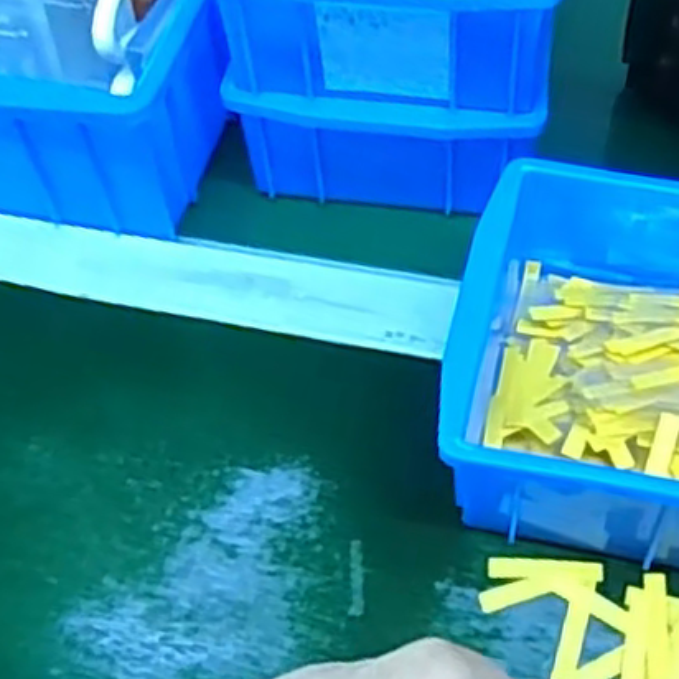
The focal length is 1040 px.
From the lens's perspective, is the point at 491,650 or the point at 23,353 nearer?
the point at 491,650

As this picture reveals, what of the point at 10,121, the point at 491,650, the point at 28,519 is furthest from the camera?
the point at 10,121

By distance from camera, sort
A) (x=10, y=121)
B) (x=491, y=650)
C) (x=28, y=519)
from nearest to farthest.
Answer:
1. (x=491, y=650)
2. (x=28, y=519)
3. (x=10, y=121)

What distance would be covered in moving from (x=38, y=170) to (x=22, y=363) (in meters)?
0.083

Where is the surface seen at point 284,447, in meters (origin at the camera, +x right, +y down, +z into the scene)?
(-0.020, 0.041, 0.398)

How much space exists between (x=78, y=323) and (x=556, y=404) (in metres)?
0.202

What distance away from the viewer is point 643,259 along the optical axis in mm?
418

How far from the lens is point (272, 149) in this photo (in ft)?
1.494

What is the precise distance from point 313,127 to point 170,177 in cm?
6.6

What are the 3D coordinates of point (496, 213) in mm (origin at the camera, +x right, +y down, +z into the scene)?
(57, -45, 376)

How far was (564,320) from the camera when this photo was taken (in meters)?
0.397

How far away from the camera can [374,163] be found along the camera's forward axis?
45.2 centimetres

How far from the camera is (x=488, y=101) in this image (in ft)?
1.328

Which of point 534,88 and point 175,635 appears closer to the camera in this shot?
point 175,635

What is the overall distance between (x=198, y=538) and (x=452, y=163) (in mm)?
188

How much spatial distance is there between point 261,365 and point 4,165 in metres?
0.144

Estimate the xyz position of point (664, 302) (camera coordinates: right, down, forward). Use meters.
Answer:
(0.126, -0.014, 0.397)

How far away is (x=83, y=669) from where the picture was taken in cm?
35.3

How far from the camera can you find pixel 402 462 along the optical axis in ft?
1.280

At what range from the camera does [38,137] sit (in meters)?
0.436

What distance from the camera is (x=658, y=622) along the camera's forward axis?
343 mm

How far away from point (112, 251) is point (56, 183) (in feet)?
0.119
